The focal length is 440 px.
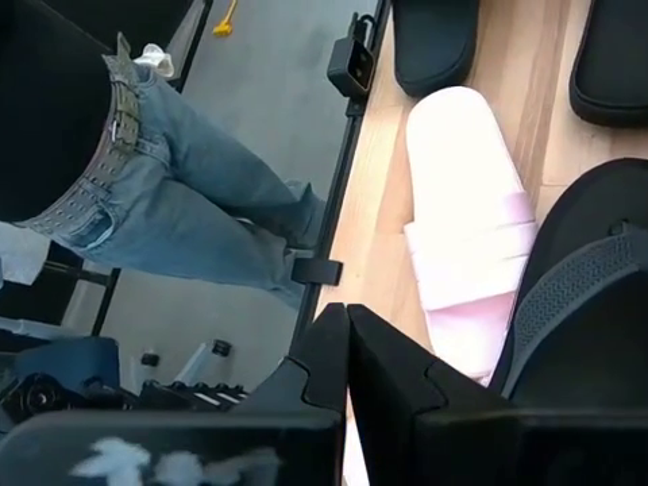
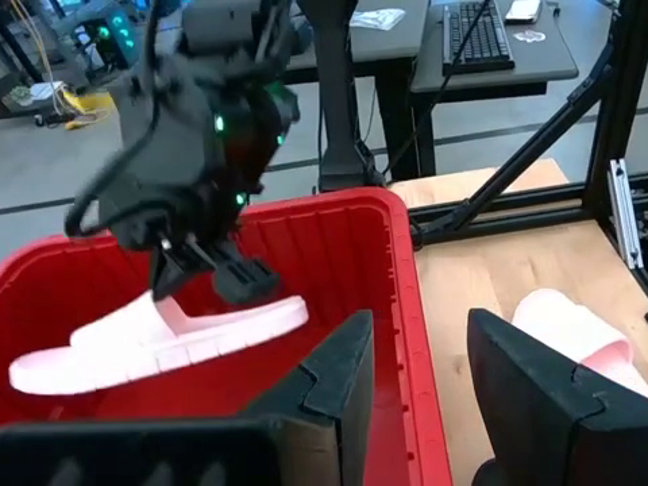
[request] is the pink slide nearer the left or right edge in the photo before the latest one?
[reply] right
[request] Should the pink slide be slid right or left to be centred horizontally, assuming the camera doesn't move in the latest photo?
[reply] right
